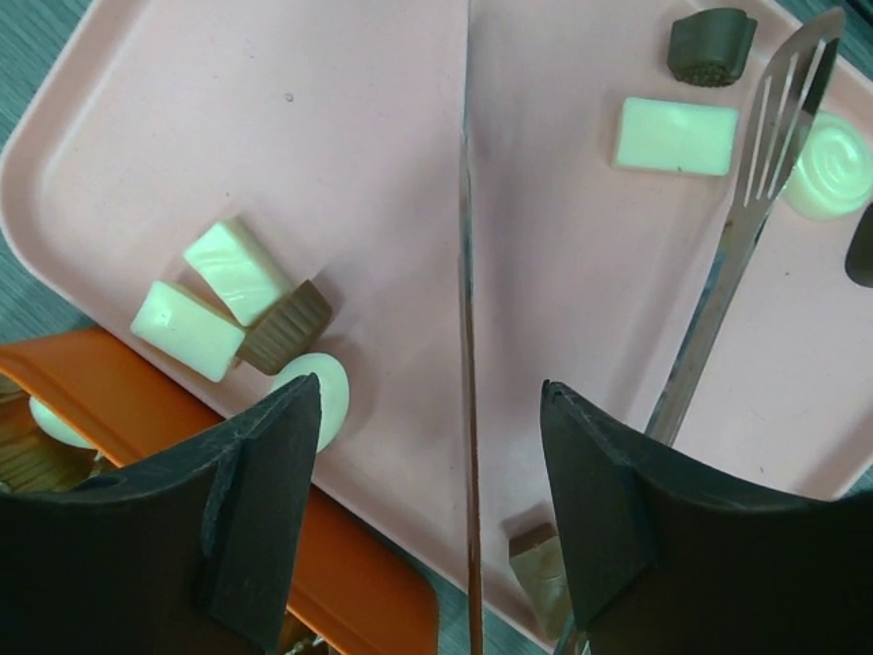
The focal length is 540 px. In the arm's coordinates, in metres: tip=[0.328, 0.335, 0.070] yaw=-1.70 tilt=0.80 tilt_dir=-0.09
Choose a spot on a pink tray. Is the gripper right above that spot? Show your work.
Pink tray: pixel (304, 116)
Spot straight below the gripper: (435, 366)
Error right in the image ≈ -0.046 m
Error up in the image ≈ 0.088 m
Image right, in the arm's axes = (cos(yaw), sin(yaw)) = (cos(-1.70), sin(-1.70)) = (-0.129, -0.992)
Image up, in the arm's axes = (-sin(yaw), cos(yaw)) = (0.992, -0.129)
Move = error right * image right + error up * image up = -0.046 * (-0.129, -0.992) + 0.088 * (0.992, -0.129) = (0.093, 0.034) m
Target = tip + move = (0.328, 0.335) + (0.093, 0.034) = (0.421, 0.369) m
Length of the move = sqrt(0.093^2 + 0.034^2) = 0.099 m
Lined up (within 0.02 m)? 0.099 >= 0.02, so no
